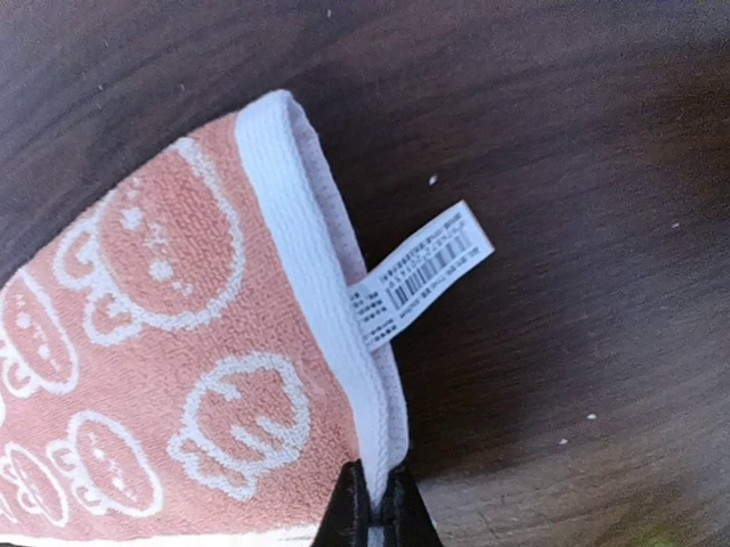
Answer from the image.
(1) what is distance of the spot at pixel x=107, y=63 to the camera
A rough figure will do. Tell me briefly.
Solution: The depth of the spot at pixel x=107, y=63 is 0.10 m.
(2) Measure the spot at pixel x=419, y=230 to the spot at pixel x=672, y=75, straight line. A rough figure will do. Answer in a sentence.
Solution: The actual distance between the spot at pixel x=419, y=230 and the spot at pixel x=672, y=75 is close to 0.10 m.
(3) How far do you reckon the spot at pixel x=359, y=71 is from the spot at pixel x=551, y=522? A rough figure will do. Answer in a sentence.
Solution: Going straight from the spot at pixel x=359, y=71 to the spot at pixel x=551, y=522 covers 0.16 m.
(4) Estimate the distance between the camera and the spot at pixel x=682, y=323. A rough figure will do. Answer in a sentence.
Solution: Along the camera's viewing axis, the spot at pixel x=682, y=323 is 0.09 m out.
(5) Where along the depth axis is the spot at pixel x=340, y=284, counting from the camera? A rough figure will do. Answer in a sentence.
Solution: The estimated depth of the spot at pixel x=340, y=284 from the camera is 0.08 m.
